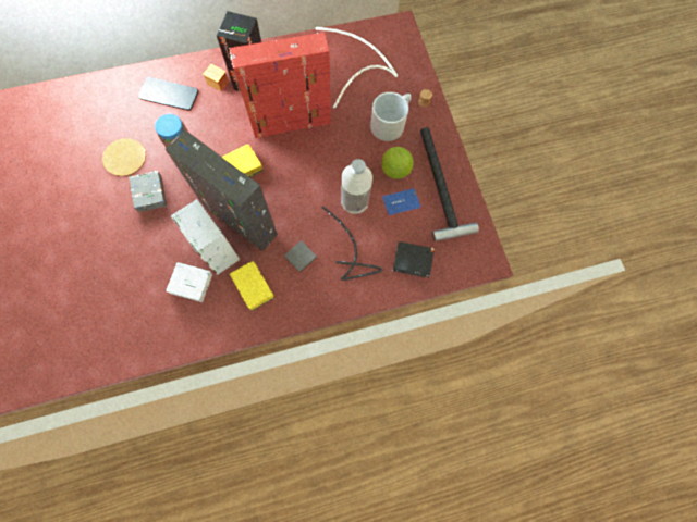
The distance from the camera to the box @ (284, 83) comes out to 1043 mm.
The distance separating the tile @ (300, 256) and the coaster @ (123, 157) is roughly 520 mm.
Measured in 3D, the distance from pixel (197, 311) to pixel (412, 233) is 542 mm.
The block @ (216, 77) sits 1220 mm from the camera.
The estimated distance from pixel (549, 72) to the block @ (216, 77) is 1571 mm.
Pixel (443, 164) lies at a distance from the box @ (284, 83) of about 448 mm.
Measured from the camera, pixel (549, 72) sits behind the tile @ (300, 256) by 976 mm.
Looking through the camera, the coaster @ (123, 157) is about 1189 mm away.
